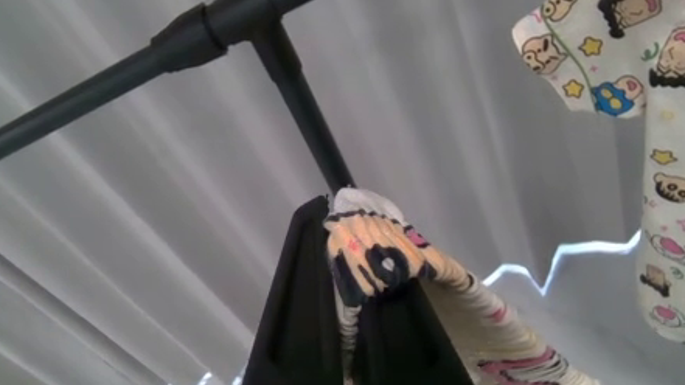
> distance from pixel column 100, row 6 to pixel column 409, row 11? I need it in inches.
About 21.1 inches
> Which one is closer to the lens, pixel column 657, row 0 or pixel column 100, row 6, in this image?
Pixel column 657, row 0
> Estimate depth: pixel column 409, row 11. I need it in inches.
About 36.4 inches
